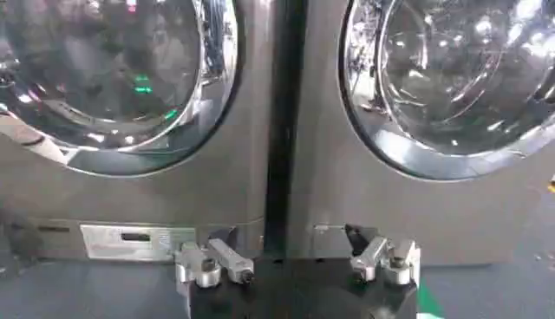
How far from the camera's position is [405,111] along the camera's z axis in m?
0.750

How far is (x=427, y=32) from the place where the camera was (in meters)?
0.670

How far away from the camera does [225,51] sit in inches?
22.97

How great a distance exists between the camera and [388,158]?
0.741 m

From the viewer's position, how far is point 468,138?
77.8cm

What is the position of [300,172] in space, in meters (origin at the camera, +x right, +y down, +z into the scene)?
(0.054, 0.022, 0.732)

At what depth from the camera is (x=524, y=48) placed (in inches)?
27.17

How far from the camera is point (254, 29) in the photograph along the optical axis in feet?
1.954

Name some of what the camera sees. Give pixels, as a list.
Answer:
- dryer door (113, 70)

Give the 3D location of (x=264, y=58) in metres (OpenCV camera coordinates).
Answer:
(-0.033, -0.236, 0.635)

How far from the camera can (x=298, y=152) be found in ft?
2.318
